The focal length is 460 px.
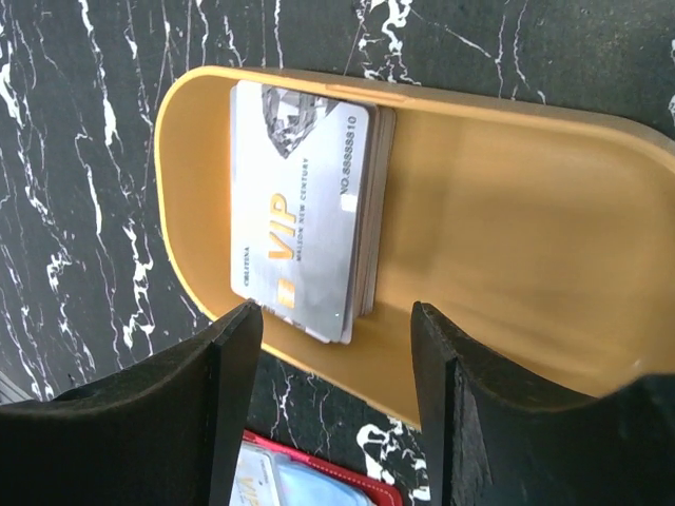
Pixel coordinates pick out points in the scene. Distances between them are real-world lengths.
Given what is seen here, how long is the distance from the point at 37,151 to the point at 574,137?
35.8 centimetres

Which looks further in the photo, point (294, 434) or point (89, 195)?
point (89, 195)

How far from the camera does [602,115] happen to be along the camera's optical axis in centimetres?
11.6

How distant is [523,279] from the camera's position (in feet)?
0.497

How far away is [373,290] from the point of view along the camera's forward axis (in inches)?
7.33

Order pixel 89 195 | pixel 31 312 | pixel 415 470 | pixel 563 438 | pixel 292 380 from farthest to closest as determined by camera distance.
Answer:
pixel 31 312 > pixel 89 195 > pixel 292 380 > pixel 415 470 > pixel 563 438

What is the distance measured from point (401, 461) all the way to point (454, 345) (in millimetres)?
146

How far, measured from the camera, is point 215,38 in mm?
204

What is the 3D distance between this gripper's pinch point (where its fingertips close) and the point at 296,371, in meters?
0.108

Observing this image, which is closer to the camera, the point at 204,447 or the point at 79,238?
the point at 204,447

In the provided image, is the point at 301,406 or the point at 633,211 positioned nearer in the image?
the point at 633,211

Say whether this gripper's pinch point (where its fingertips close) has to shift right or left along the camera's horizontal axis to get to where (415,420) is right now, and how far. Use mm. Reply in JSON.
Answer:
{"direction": "right", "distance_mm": 27}

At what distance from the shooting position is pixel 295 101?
0.481ft

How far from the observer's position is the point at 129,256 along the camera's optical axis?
31.0 centimetres

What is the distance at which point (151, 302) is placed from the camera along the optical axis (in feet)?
1.029

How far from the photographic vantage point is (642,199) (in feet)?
0.407

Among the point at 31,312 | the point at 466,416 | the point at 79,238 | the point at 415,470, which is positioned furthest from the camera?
the point at 31,312

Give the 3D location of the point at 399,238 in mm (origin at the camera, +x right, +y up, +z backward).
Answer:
(24, 5, -175)

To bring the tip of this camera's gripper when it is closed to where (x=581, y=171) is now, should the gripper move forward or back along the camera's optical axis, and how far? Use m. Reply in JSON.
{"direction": "back", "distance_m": 0.018}

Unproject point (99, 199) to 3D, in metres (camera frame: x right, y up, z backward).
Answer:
(-0.157, 0.035, -0.309)

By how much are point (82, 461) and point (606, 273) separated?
5.52 inches

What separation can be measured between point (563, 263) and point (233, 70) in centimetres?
12.1

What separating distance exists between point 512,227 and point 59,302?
402 mm

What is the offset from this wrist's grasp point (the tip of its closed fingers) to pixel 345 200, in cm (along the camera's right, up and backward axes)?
(0.4, 3.6, 0.0)

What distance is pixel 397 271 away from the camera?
0.180 meters

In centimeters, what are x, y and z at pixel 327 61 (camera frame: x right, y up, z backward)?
(-0.4, 7.3, -17.5)

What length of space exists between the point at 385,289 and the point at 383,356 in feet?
0.091
